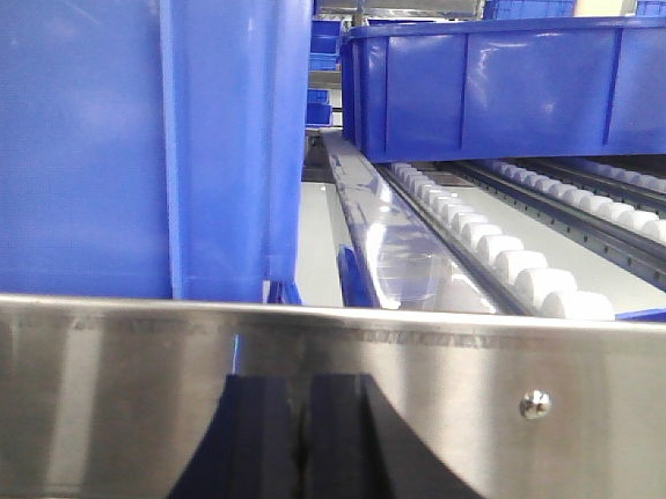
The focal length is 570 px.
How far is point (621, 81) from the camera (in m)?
0.712
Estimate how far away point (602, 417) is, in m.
0.184
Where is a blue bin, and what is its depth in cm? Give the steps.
Position in the image: (551, 86)
Endpoints: (503, 21), (507, 155)
Size in pixels = √((507 - 503)² + (155 - 21)²) = 134 px
Actual size ≈ 16.7 cm
Distance = focal length · actual size / size in pixels = 570 · 16.7 / 134 = 71.0 cm
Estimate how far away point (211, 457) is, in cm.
8.5
